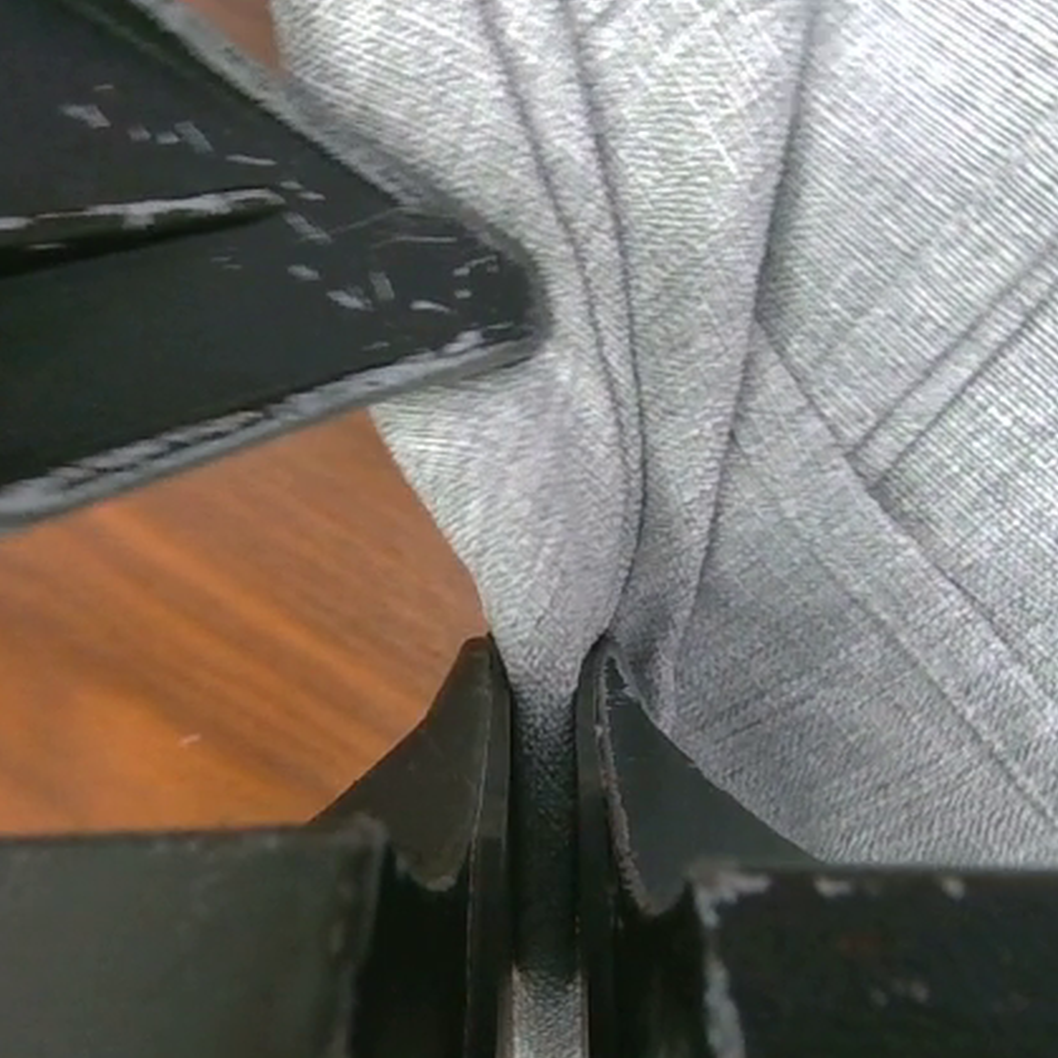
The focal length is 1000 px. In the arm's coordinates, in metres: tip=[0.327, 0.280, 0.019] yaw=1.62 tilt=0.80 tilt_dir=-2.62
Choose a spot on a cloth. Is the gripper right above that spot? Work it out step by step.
Cloth: at (922, 427)
Going straight down, the gripper lands at: (574, 647)
Gap right in the picture ≈ 0.051 m
Gap up in the picture ≈ 0.036 m
Picture right, in the arm's axes = (cos(yaw), sin(yaw)) = (cos(1.62), sin(1.62)) = (-0.049, 0.999)
Picture up, in the arm's axes = (-sin(yaw), cos(yaw)) = (-0.999, -0.049)
Move = gap right * picture right + gap up * picture up = 0.051 * (-0.049, 0.999) + 0.036 * (-0.999, -0.049) = (-0.038, 0.049) m
Target = tip + move = (0.327, 0.280) + (-0.038, 0.049) = (0.289, 0.329) m
Distance to move = sqrt((-0.038)^2 + 0.049^2) = 0.062 m
Lined up (within 0.02 m)? 0.062 >= 0.02, so no
